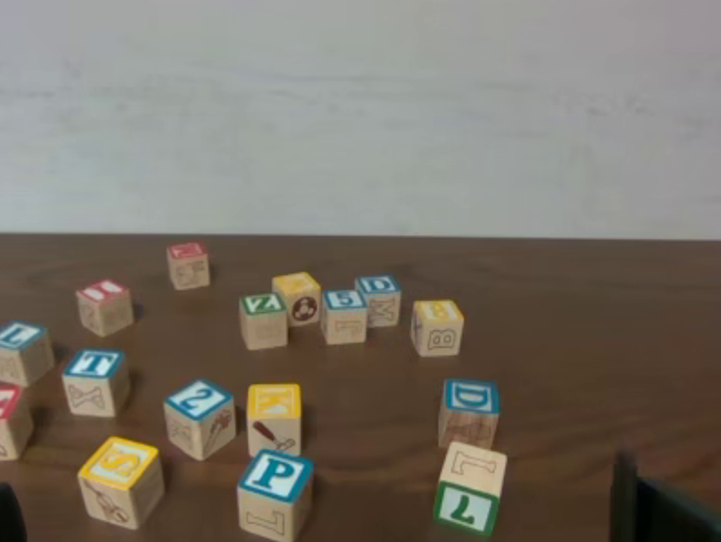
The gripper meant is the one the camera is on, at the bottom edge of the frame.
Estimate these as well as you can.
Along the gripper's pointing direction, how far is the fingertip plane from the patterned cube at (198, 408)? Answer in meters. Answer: 0.210 meters.
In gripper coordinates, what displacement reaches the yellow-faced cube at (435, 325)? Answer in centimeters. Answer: 8.7 centimeters to the right / 10.6 centimeters down / 31.5 centimeters forward.
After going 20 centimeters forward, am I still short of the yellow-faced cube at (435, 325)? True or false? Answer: True.
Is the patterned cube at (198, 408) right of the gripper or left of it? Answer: Left.
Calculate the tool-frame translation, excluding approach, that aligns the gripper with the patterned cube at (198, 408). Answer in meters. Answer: 0.065 meters to the left / 0.111 meters down.
